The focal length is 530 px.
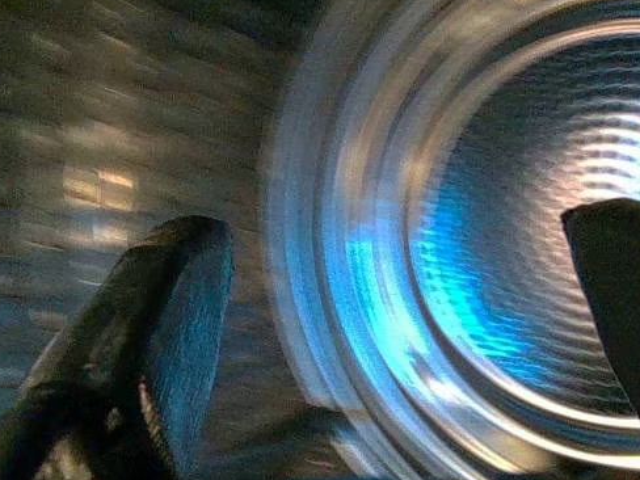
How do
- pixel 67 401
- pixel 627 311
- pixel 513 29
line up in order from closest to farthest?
1. pixel 67 401
2. pixel 627 311
3. pixel 513 29

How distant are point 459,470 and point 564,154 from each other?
0.924ft

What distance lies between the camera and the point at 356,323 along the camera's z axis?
1.632 ft

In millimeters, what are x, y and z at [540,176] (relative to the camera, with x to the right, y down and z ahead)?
(187, -54, 435)

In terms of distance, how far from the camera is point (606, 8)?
38.7 centimetres

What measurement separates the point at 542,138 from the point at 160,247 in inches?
16.43

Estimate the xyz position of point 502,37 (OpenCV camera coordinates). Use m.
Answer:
(0.150, -0.166, 0.424)

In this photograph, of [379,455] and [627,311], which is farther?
[379,455]

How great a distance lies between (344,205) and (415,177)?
7.1 cm

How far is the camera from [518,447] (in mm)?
450

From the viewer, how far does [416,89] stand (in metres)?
0.464

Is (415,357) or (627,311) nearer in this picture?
(627,311)

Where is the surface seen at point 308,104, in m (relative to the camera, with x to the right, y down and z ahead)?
(-0.009, -0.117, 0.458)

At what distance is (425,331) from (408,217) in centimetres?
10.8

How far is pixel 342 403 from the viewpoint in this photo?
0.490 metres

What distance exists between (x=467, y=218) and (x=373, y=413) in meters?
0.198

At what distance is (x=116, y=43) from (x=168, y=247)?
0.345 metres

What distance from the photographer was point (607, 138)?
400 mm

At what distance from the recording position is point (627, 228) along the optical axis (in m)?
0.080

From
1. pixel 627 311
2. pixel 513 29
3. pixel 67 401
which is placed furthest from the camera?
pixel 513 29

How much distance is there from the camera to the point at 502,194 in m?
0.457

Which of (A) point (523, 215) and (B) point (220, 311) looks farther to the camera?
(A) point (523, 215)

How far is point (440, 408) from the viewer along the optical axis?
47.7cm
